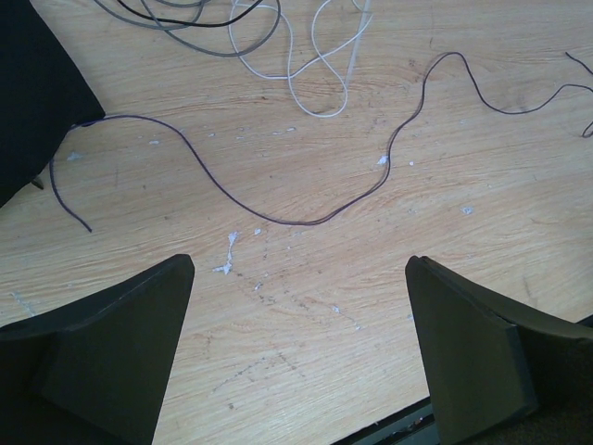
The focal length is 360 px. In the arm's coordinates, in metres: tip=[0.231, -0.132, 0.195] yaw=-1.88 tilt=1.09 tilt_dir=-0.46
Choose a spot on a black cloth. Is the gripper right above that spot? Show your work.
Black cloth: pixel (46, 96)
Going straight down, the gripper lands at: (233, 281)
Gap right in the picture ~ -0.156 m
Gap up in the picture ~ 0.144 m
Picture right, in the arm's axes = (cos(yaw), sin(yaw)) = (cos(-1.88), sin(-1.88)) = (-0.304, -0.953)
Picture up, in the arm's axes = (-sin(yaw), cos(yaw)) = (0.953, -0.304)
Move = gap right * picture right + gap up * picture up = -0.156 * (-0.304, -0.953) + 0.144 * (0.953, -0.304) = (0.185, 0.105) m
New position = tip + move = (0.231, -0.132) + (0.185, 0.105) = (0.416, -0.027) m
Length of the move = sqrt(0.185**2 + 0.105**2) = 0.213 m
Lined up (within 0.02 m)? 0.213 >= 0.02, so no
